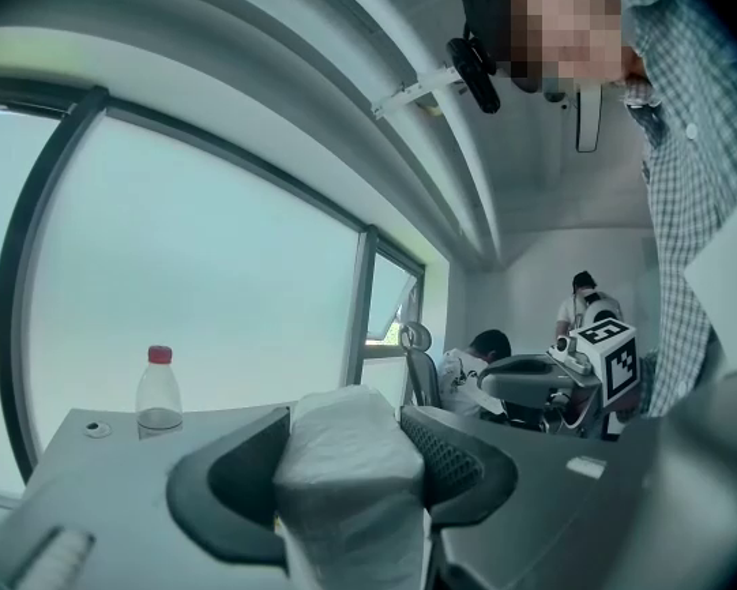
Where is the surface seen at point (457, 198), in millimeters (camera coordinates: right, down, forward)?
(592, -643, 1273)

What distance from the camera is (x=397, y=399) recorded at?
74.38 inches

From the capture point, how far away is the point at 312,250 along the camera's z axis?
3.740ft

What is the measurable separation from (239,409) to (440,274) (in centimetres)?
190.0

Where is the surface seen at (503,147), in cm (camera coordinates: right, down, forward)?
(136.1, -146.9, 165.6)

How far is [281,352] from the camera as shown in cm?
96.6

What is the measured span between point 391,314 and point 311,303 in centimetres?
107.2

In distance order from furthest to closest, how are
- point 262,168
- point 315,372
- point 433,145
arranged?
point 315,372
point 433,145
point 262,168

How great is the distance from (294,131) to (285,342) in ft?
3.161

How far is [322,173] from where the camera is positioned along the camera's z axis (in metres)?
0.918

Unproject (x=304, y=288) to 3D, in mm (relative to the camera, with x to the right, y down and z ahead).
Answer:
(-350, -40, 1093)

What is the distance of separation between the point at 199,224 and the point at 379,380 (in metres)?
1.617

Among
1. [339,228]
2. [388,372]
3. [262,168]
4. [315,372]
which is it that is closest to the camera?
[262,168]

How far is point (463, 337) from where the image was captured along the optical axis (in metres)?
2.493

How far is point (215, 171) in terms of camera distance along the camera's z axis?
2.296 feet

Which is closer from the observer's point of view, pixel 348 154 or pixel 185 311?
pixel 185 311

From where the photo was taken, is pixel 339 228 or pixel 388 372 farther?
pixel 388 372

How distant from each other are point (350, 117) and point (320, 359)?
129.9 cm

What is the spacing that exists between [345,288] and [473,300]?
6.545 feet

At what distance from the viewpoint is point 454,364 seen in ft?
3.240

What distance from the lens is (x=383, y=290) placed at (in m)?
1.842

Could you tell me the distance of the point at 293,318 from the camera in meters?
1.033
